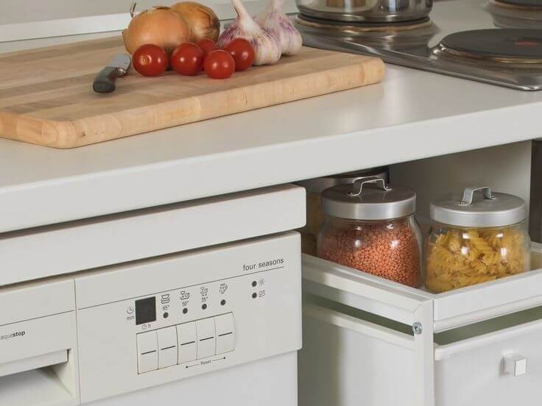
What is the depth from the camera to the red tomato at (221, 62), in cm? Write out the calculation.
Edge pixels: (203, 64), (235, 64)
Real size across the view ~ 3.1 cm
Size in the image = 235 - 203 = 32 px
Focal length ~ 2730 px
Depth = focal length * real size / size in the image = 2730 * 3.1 / 32 = 264.5 cm
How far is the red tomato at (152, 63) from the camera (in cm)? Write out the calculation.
Edge pixels: (132, 60), (169, 60)
Real size across the view ~ 3.6 cm
Size in the image = 169 - 132 = 37 px
Depth = focal length * real size / size in the image = 2730 * 3.6 / 37 = 265.6 cm
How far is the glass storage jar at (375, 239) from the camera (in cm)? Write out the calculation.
Edge pixels: (375, 177), (375, 276)
Real size across the view ~ 9.7 cm
Size in the image = 276 - 177 = 99 px
Depth = focal length * real size / size in the image = 2730 * 9.7 / 99 = 267.5 cm
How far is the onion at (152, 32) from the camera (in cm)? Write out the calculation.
Edge pixels: (122, 31), (191, 31)
Real size across the view ~ 6.7 cm
Size in the image = 191 - 122 = 69 px
Depth = focal length * real size / size in the image = 2730 * 6.7 / 69 = 265.1 cm
